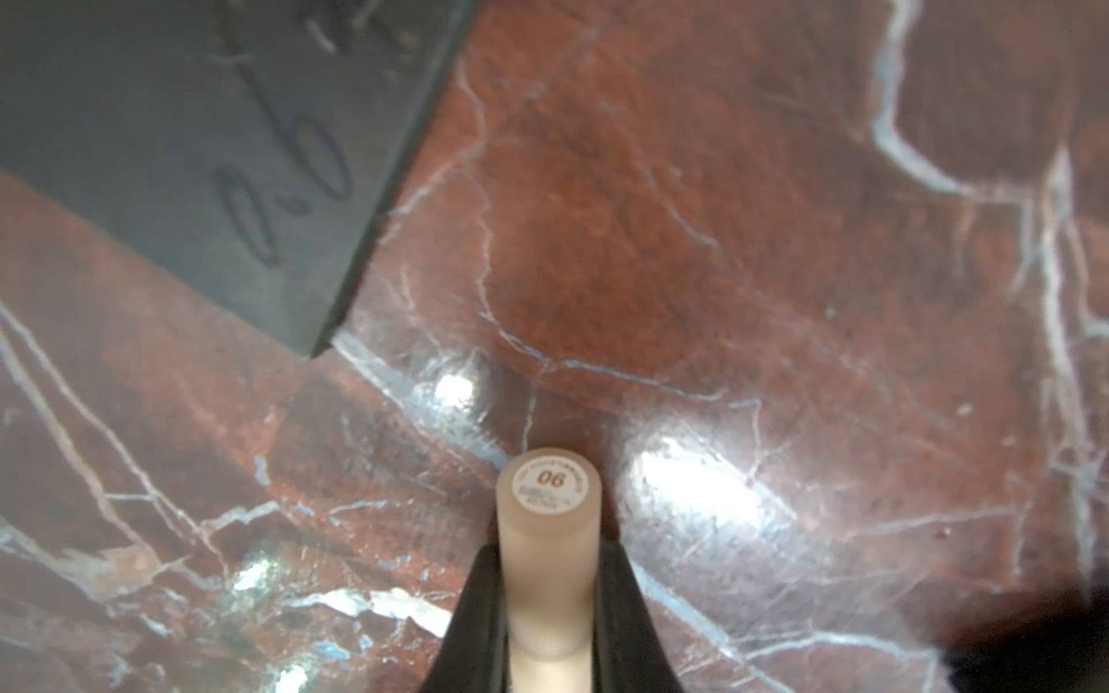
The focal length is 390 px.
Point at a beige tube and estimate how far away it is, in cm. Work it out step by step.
Location: (549, 484)
Edge pixels: (502, 570), (596, 570)
Apparent size = 596 - 502 = 94 px
Physical size ≈ 1.8 cm
Distance from the camera = focal length · physical size / apparent size = 390 · 1.8 / 94 = 7.5 cm
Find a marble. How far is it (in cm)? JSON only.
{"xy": [741, 256], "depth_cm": 6.8}
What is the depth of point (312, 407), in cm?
8.6
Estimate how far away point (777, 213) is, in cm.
6.5
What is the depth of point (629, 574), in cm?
8.1
